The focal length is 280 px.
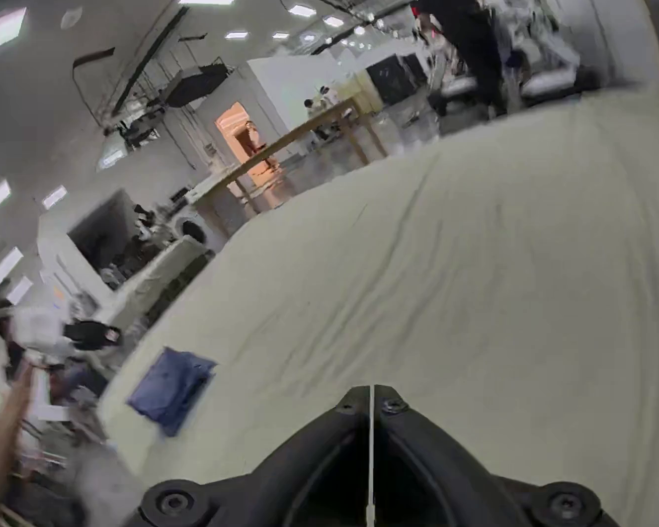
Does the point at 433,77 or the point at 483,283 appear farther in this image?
the point at 433,77

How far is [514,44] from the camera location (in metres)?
1.828

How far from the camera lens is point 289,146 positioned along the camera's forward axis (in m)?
6.927

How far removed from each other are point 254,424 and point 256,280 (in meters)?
0.435

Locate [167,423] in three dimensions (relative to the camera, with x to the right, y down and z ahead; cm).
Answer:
(-30.0, 27.7, 40.5)

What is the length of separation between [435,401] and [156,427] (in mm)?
522

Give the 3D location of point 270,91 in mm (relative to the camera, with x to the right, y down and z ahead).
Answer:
(-1590, -4243, 6153)

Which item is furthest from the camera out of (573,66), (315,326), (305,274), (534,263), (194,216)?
(194,216)

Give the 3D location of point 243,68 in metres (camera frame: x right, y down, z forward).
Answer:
(-2.298, -4.786, 5.817)

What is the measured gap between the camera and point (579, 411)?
13.9 centimetres

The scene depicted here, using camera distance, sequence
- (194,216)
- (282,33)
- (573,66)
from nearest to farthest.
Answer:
1. (573,66)
2. (194,216)
3. (282,33)

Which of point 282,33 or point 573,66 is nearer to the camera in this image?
point 573,66

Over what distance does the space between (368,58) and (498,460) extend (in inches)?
332.71

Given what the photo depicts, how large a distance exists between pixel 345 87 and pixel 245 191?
531.9cm

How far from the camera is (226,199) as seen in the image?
9.429 feet

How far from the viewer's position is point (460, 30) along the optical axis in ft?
4.972

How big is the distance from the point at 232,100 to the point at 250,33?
209.1cm

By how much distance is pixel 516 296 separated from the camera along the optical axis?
0.260m

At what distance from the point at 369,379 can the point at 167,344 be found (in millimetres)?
707

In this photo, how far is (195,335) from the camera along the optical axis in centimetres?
67.2

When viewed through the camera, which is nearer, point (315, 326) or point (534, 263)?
point (534, 263)

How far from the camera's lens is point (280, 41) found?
629.2 centimetres

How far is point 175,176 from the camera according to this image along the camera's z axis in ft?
22.498
